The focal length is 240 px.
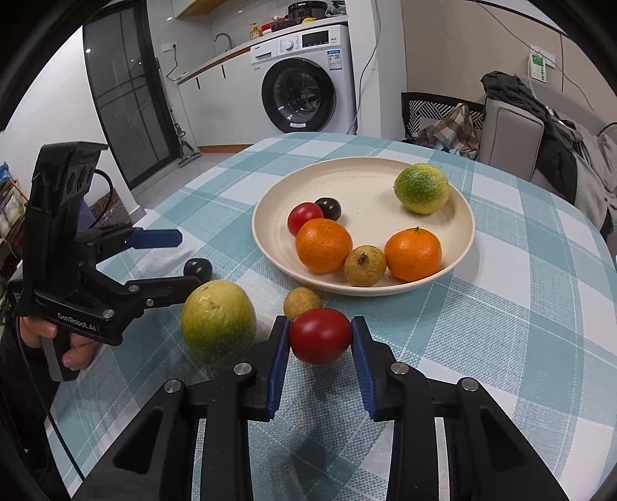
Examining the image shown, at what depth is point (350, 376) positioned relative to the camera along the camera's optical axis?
0.125 metres

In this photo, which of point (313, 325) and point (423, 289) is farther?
point (423, 289)

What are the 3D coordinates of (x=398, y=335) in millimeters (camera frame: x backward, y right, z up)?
(-138, 50, -43)

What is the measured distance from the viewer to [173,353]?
14.4 cm

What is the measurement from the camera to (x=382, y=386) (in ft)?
0.227

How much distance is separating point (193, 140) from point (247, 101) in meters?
0.923

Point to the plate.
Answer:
(266, 246)

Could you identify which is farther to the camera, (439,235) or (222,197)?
(222,197)

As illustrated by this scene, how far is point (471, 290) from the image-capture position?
15.1 centimetres

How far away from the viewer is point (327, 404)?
0.376 feet

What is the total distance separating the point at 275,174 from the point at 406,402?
0.324 m

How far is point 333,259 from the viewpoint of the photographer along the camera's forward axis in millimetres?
155

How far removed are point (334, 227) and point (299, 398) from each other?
111mm

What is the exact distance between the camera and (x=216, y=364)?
0.117 meters

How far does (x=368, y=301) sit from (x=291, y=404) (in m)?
0.084

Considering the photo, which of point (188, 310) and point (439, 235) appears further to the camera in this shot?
point (439, 235)

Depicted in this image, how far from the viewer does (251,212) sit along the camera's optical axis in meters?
0.255

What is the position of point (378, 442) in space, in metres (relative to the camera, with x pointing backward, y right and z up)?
(-0.096, 0.031, -0.092)
